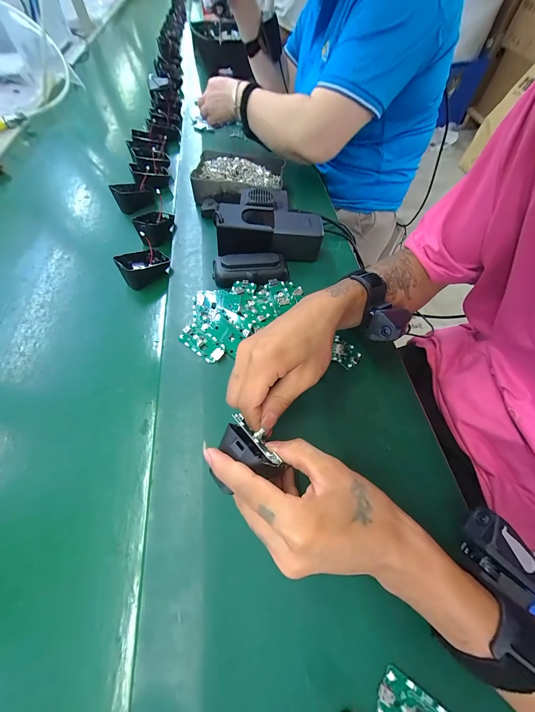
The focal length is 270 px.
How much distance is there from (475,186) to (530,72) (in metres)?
2.49

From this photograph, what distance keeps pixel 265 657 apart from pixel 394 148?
0.81m

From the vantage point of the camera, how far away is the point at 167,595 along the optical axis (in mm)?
211

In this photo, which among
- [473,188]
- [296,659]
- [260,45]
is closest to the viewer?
[296,659]

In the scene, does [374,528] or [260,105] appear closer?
[374,528]

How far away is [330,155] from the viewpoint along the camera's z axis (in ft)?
1.69

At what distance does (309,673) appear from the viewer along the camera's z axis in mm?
196

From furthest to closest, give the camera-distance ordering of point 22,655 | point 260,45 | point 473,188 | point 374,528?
point 260,45 → point 22,655 → point 473,188 → point 374,528

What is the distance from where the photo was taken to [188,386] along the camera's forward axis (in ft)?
1.01

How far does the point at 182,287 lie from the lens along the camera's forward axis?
1.270 ft

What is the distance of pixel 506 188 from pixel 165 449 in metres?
0.40

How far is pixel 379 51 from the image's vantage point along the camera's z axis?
430 mm

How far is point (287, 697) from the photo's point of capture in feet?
0.62

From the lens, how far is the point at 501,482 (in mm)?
319

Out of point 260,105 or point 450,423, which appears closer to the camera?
point 450,423

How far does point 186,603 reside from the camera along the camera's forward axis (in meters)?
0.21

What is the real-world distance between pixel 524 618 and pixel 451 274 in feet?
1.04

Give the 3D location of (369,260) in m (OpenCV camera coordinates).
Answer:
(0.286, -0.268, 0.746)

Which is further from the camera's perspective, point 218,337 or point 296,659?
point 218,337

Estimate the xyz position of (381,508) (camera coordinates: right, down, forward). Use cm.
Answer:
(7.7, 10.3, 18.0)

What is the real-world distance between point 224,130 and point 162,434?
2.528ft

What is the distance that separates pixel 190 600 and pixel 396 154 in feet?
2.63

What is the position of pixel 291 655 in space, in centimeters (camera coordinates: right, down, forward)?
(1.8, 22.8, 20.2)
